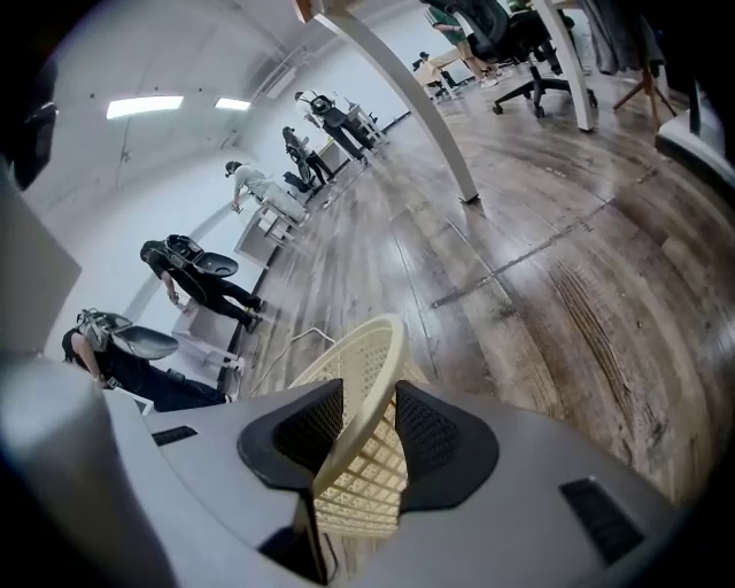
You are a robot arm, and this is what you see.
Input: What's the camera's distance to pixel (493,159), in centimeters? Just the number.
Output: 50.7
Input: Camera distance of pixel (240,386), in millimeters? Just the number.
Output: 1112
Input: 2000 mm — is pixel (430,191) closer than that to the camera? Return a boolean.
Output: true
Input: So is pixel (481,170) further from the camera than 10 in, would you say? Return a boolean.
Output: true
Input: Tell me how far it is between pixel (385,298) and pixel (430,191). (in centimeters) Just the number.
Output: 54.3
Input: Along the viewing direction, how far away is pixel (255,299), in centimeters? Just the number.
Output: 176.4
